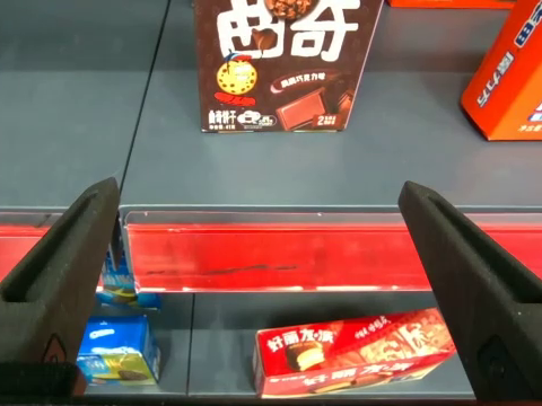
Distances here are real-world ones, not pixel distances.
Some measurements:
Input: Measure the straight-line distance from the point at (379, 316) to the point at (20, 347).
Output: 47.7 cm.
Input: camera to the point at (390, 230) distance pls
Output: 19.7 cm.
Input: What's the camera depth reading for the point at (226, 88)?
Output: 20.6 cm.
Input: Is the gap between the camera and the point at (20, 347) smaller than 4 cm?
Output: No.
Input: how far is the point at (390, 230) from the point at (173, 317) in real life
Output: 46.1 cm.
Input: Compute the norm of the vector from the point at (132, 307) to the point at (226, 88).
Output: 41.0 cm.
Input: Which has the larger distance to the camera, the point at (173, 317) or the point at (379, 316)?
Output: The point at (173, 317).
